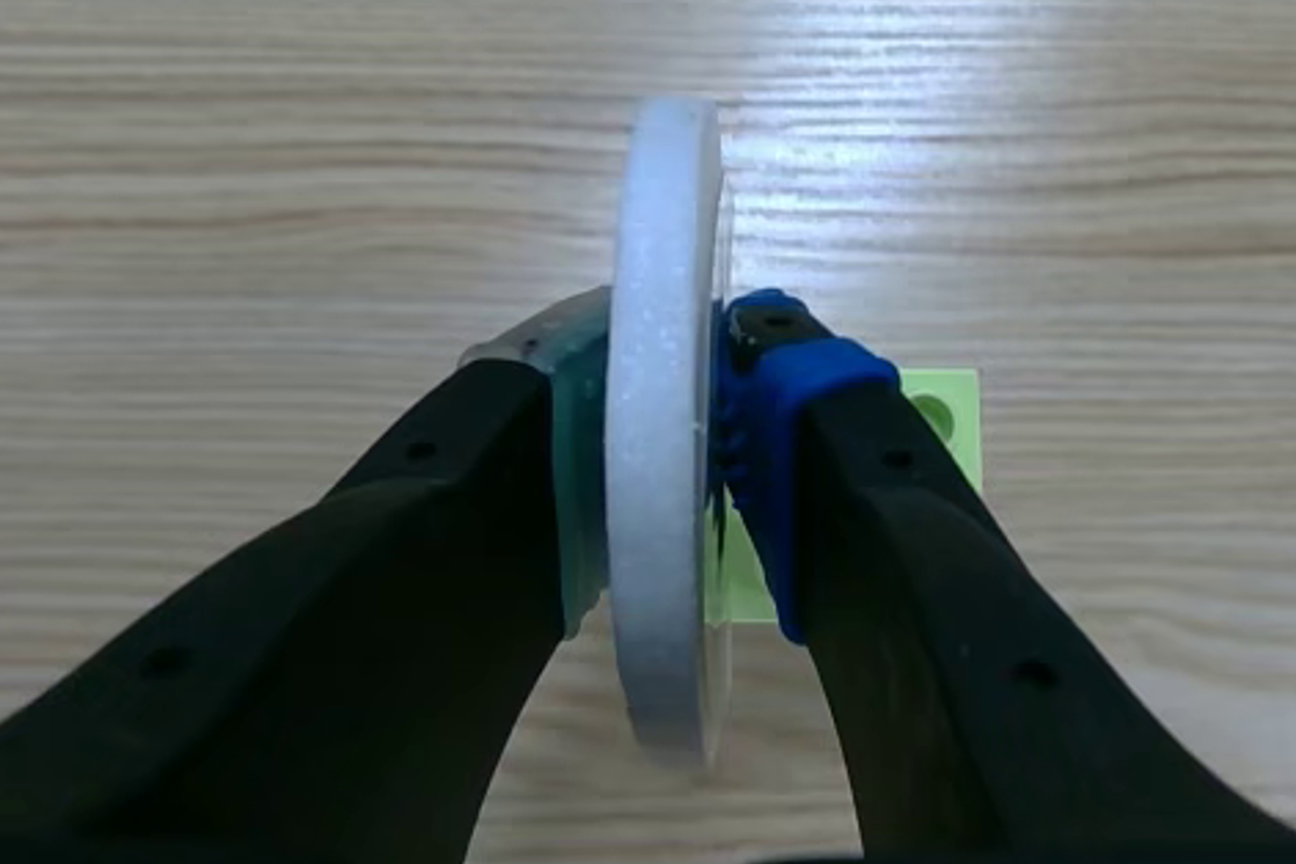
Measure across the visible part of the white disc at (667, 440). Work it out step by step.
Real span: about 6.1 cm
Opposite edges: (667, 100), (667, 758)
Span in the image = 758 - 100 = 658 px
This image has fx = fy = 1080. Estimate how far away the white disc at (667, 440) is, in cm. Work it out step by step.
Distance from the camera = focal length * real span / span in the image = 1080 * 6.1 / 658 = 10.0 cm
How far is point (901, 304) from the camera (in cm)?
20.1
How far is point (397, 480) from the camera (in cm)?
8.7
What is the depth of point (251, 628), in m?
0.066
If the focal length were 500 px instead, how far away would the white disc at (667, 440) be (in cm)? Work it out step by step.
Distance from the camera = focal length * real span / span in the image = 500 * 6.1 / 658 = 4.6 cm
